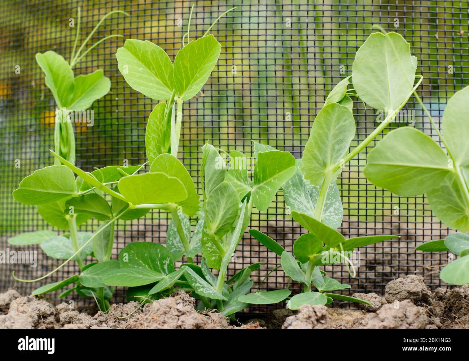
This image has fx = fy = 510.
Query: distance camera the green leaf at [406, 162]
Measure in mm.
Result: I'd estimate 242 mm.
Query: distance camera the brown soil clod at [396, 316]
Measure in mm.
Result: I'd estimate 258 mm.
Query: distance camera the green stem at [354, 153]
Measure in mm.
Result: I'd estimate 270 mm.
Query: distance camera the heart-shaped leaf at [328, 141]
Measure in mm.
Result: I'd estimate 274 mm.
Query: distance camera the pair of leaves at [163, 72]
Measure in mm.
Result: I'd estimate 299 mm.
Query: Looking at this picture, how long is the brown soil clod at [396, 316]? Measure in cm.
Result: 3.8 cm.
